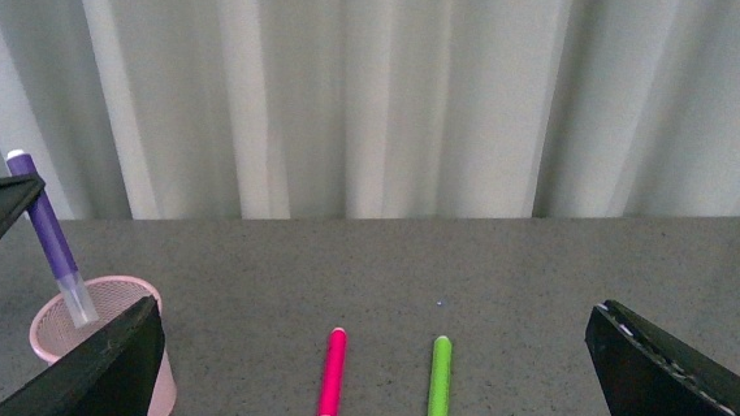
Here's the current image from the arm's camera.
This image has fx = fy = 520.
Say the pink cup at column 53, row 334 is blown leftward. Does it drift toward the edge or the middle of the image?
(A) the edge
(B) the middle
A
A lid slides in horizontally and hides the purple pen at column 18, row 160 only after hiding the pink pen at column 330, row 386. From which side of the image does it enter: left or right?
(A) left
(B) right
B
If this photo were rotated 180 degrees, which would then sit nearer the top edge, the pink cup at column 53, row 334 or the purple pen at column 18, row 160?
(A) the pink cup
(B) the purple pen
A
Compared with the purple pen at column 18, row 160, which side edge of the frame is the green pen at column 441, row 371 farther from, left or right?
(A) right
(B) left
B
Turning the photo 90 degrees so its left edge becomes the bottom, would the green pen at column 441, row 371 be below or above the gripper?
(A) above
(B) below
A
